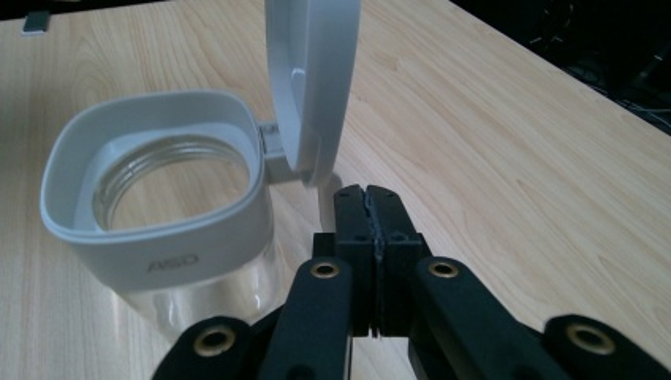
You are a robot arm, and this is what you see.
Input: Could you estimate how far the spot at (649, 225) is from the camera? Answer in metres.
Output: 0.26 metres
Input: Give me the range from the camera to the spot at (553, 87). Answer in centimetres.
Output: 37 centimetres
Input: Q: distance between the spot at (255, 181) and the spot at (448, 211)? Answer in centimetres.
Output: 17 centimetres
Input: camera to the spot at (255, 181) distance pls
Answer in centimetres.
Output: 12 centimetres
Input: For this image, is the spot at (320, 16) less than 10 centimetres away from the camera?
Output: Yep
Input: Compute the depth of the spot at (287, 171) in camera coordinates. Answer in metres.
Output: 0.14 metres
